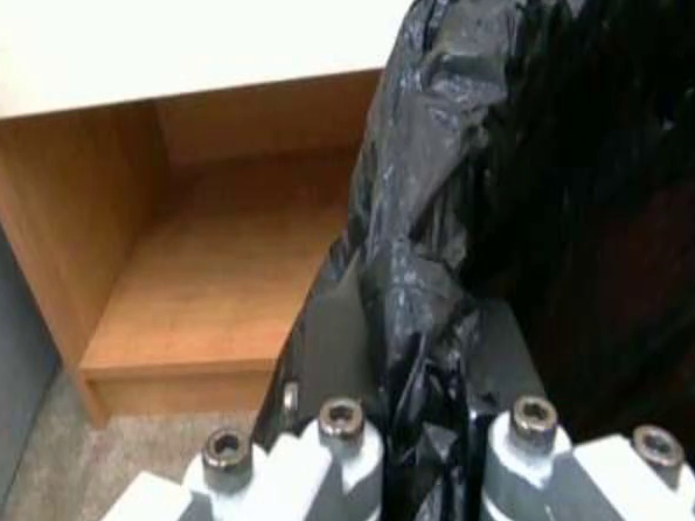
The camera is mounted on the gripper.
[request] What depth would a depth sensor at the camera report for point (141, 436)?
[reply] approx. 58 cm
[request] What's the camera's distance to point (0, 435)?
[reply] approx. 54 cm
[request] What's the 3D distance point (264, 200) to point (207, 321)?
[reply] approx. 18 cm
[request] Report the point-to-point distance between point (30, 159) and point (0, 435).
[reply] approx. 20 cm
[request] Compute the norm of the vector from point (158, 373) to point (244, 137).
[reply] approx. 31 cm
